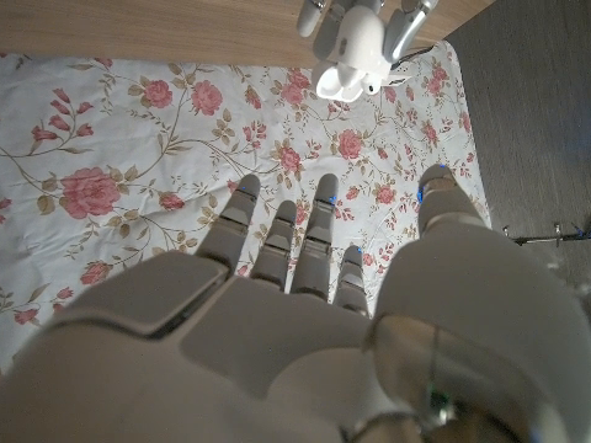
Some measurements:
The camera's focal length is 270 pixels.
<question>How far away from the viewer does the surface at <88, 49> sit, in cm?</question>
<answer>52.1</answer>
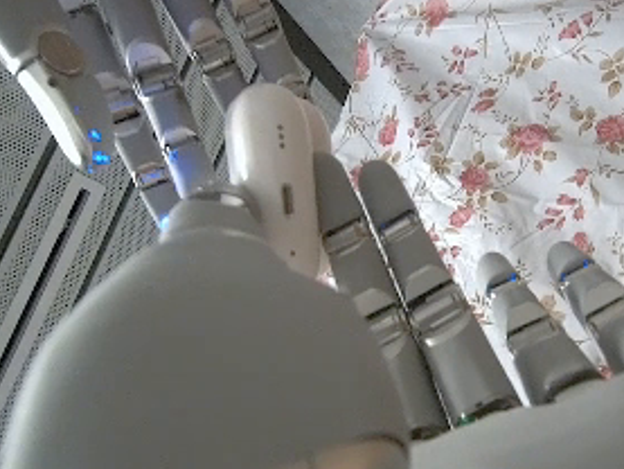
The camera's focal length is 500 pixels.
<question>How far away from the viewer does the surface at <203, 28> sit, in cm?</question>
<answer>23.5</answer>
